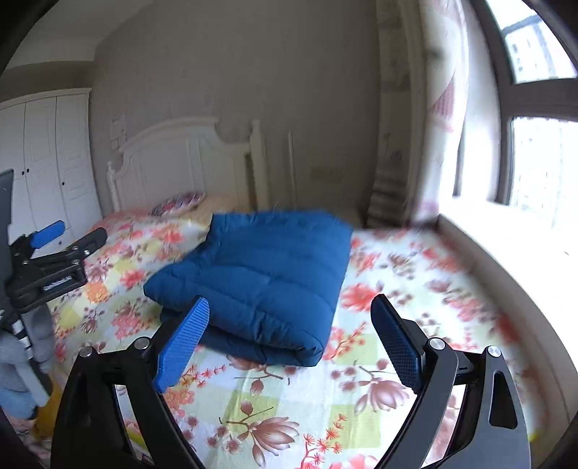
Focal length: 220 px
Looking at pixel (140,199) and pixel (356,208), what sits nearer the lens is pixel (356,208).
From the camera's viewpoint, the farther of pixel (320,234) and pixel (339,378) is pixel (320,234).
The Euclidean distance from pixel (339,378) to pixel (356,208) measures 1.176 m.
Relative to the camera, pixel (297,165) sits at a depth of 1.266 m.
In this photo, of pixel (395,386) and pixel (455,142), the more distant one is pixel (455,142).
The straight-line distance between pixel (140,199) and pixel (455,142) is 1.985 m.
